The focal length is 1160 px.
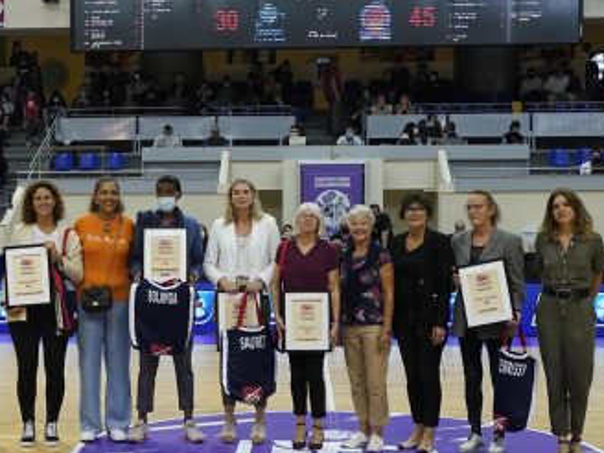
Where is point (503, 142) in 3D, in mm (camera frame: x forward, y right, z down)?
(20888, 3591, -1496)

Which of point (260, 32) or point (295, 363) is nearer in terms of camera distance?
point (295, 363)

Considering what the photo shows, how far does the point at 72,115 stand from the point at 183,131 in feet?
7.82

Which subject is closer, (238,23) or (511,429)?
(511,429)

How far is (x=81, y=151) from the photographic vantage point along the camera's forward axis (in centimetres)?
2126

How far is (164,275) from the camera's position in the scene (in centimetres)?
738

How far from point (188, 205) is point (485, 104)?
21.7 ft

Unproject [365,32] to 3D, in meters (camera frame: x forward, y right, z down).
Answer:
(20.49, 1.12, -3.42)

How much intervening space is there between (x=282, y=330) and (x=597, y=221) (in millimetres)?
12634

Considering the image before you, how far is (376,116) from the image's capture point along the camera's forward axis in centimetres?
2121

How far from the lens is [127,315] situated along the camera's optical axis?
7.55 metres

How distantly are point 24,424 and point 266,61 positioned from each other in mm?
19881

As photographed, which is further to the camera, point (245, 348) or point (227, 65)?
point (227, 65)

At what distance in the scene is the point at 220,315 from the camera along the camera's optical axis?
24.7 feet

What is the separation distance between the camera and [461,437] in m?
8.01

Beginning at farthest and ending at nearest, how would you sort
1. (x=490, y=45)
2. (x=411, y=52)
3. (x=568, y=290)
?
(x=411, y=52), (x=490, y=45), (x=568, y=290)

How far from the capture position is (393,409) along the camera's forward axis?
912 centimetres

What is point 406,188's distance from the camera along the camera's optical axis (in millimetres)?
20018

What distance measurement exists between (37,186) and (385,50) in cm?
1959

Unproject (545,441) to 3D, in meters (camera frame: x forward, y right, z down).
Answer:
(7.95, 1.64, 1.44)

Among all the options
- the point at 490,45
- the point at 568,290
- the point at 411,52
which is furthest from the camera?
the point at 411,52

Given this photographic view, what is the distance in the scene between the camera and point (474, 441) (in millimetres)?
7454

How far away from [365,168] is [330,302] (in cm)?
1222
